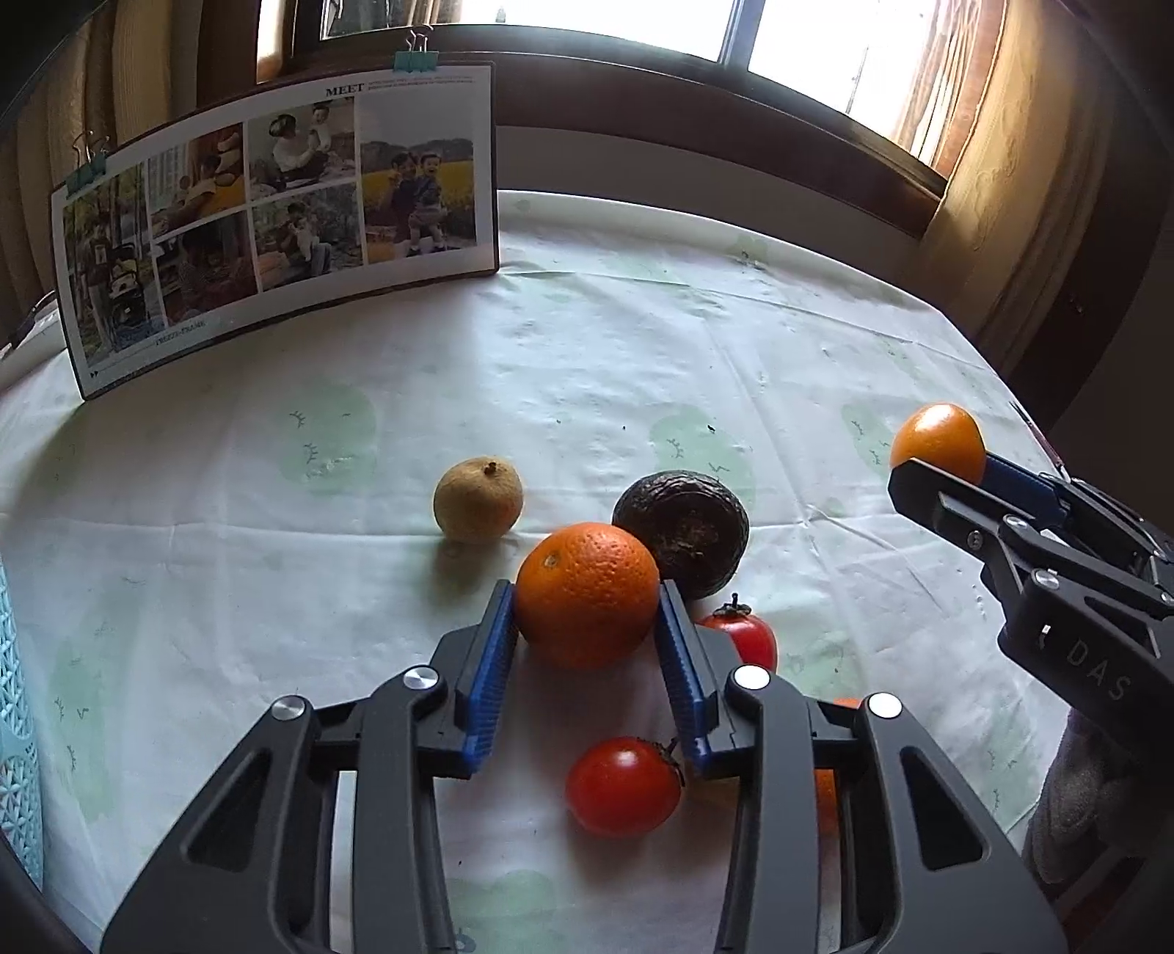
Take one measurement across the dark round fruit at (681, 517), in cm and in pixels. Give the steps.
True size ~ 4.1 cm
Endpoints: (645, 477), (732, 575)
Size in the image = sqrt((732 - 645)**2 + (575 - 477)**2) = 131 px
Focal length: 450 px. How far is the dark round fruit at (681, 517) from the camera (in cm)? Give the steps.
Distance from the camera = focal length * true size / size in the image = 450 * 4.1 / 131 = 14.1 cm
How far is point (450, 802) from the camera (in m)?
0.090
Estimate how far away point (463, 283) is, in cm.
24.4
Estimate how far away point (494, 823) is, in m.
0.088
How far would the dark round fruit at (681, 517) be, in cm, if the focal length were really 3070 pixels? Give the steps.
Distance from the camera = focal length * true size / size in the image = 3070 * 4.1 / 131 = 96.1 cm
